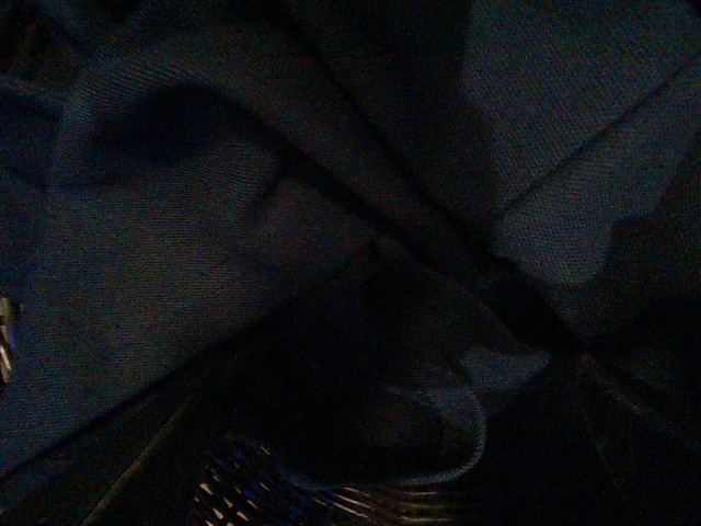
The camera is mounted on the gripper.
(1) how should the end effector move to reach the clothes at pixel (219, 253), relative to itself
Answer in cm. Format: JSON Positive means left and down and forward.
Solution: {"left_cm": 3.6, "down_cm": -2.6, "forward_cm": 0.6}
